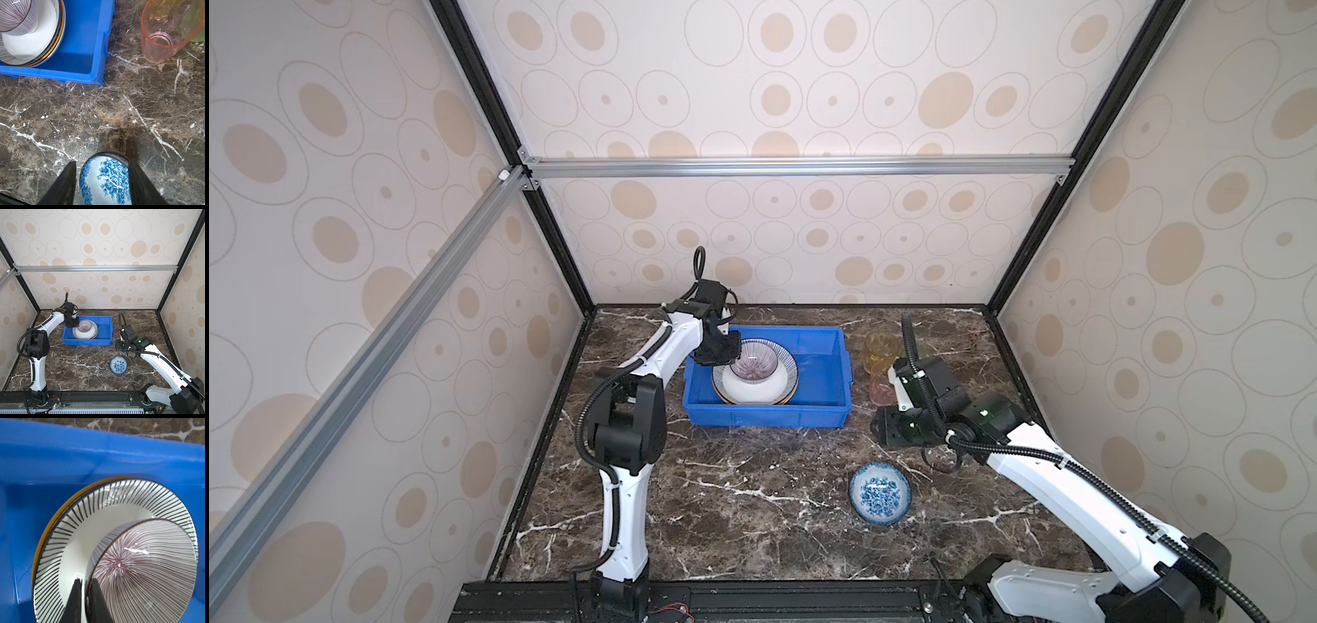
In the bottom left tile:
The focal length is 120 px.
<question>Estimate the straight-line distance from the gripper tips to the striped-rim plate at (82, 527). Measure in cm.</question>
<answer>5.5</answer>
